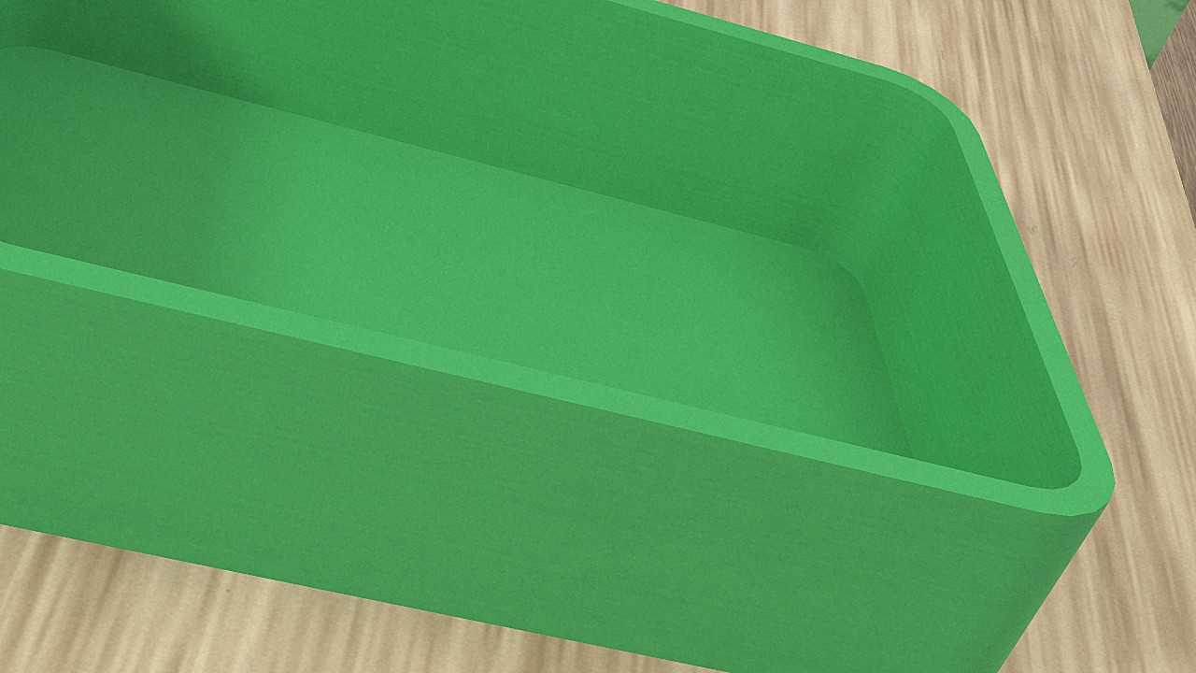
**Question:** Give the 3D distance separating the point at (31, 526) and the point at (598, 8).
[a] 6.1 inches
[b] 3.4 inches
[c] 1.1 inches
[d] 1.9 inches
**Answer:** [a]

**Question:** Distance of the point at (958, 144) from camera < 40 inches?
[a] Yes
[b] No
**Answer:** [a]

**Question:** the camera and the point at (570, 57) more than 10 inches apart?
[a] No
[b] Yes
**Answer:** [b]

